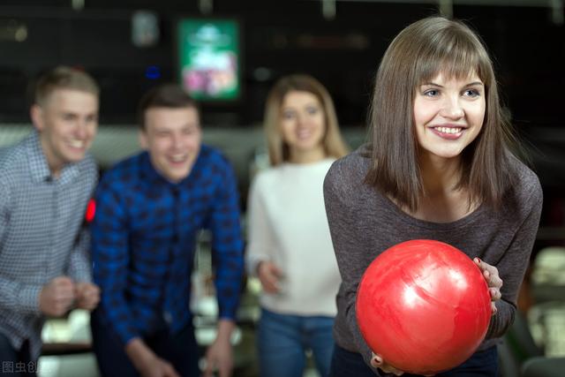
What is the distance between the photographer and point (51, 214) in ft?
7.72

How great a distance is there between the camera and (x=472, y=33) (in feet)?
4.98

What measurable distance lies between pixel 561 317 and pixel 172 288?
3.21 m

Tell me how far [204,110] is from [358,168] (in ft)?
13.9

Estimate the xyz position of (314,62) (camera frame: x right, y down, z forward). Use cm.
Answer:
(26, -101, 595)

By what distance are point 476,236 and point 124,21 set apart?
464cm

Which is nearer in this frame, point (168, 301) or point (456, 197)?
point (456, 197)

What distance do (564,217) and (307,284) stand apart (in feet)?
14.4

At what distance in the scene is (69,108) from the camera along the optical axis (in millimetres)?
2412

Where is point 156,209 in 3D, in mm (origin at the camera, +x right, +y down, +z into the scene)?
(-410, 69, 2430)

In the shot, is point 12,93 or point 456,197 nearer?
point 456,197

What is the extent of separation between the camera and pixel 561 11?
20.5 feet

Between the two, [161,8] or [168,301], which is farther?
[161,8]

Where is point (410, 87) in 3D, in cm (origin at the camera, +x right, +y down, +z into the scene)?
(25, -20, 146)

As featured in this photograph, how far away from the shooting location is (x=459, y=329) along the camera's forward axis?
129 cm

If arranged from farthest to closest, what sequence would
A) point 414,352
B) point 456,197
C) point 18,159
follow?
point 18,159 > point 456,197 > point 414,352

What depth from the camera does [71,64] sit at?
562 cm

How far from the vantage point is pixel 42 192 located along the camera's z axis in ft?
7.63

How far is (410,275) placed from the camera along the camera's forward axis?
4.30ft

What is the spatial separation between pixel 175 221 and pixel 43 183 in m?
0.43

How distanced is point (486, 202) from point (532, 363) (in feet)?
2.96

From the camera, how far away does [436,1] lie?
6.03 metres

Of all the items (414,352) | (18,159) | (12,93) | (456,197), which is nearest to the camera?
(414,352)
